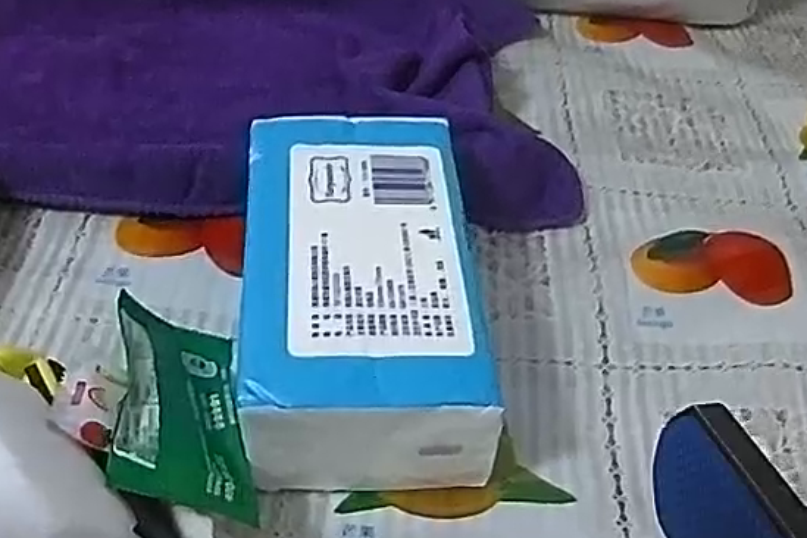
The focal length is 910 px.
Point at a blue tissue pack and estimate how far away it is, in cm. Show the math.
Pixel: (363, 330)
Endpoints: (241, 303), (482, 303)
Size in the image = 482 - 241 = 241 px
Real size: about 8.6 cm
Distance from the camera = focal length * real size / size in the image = 910 * 8.6 / 241 = 32.5 cm
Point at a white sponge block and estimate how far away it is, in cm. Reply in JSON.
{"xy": [28, 503], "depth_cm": 22.0}
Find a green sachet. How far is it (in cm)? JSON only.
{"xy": [175, 443], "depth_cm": 28.7}
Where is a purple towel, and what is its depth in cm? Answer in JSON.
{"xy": [118, 91], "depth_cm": 52.9}
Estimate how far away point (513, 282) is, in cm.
39.8
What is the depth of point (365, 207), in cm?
35.4
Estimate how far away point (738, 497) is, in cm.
8.4
